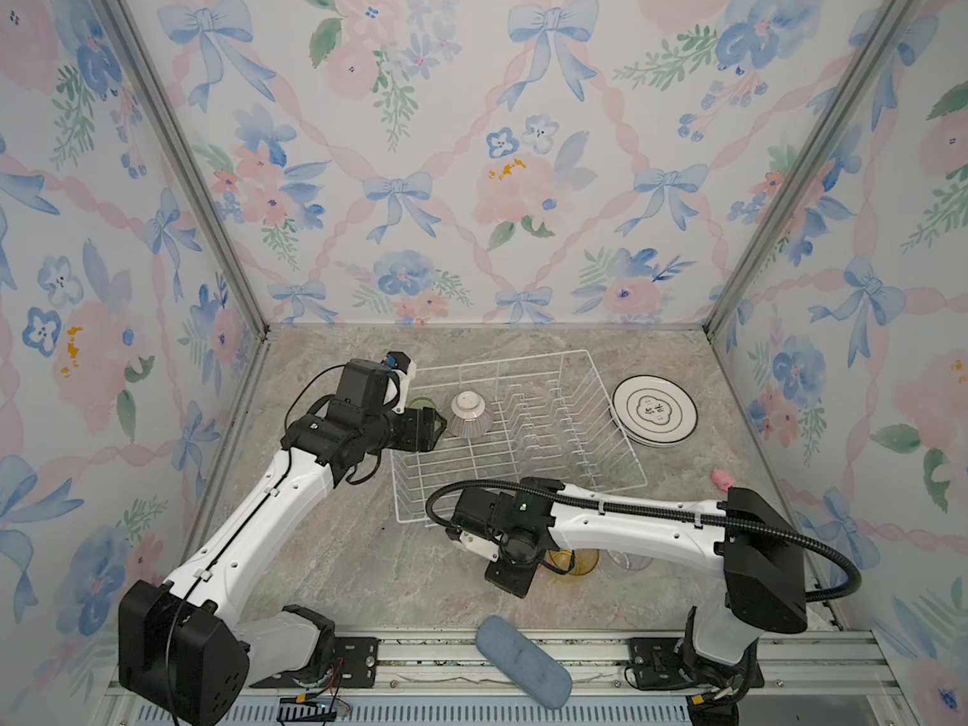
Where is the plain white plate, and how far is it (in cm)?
(652, 410), 103.3 cm
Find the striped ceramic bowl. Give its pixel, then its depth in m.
(469, 419), 0.970 m
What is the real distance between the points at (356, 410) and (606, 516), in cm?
32.0
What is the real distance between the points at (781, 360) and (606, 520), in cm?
75.1
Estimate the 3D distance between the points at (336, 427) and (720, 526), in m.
0.43
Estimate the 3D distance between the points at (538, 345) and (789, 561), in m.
0.78
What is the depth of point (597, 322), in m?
1.26
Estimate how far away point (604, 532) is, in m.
0.51
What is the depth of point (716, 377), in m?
1.13
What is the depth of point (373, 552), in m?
0.88
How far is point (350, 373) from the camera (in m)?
0.60
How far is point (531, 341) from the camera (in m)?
1.21
